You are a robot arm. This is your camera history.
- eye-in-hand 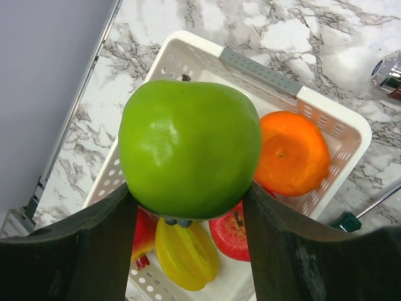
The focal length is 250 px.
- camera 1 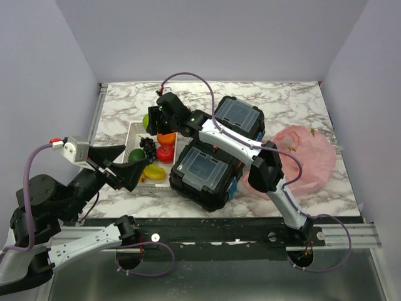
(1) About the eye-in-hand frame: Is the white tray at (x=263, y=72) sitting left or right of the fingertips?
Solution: Right, that's it.
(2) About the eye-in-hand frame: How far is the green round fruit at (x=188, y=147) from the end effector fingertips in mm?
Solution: About 58 mm from the green round fruit at (x=188, y=147).
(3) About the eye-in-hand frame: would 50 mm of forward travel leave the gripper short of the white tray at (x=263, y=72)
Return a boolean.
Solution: True
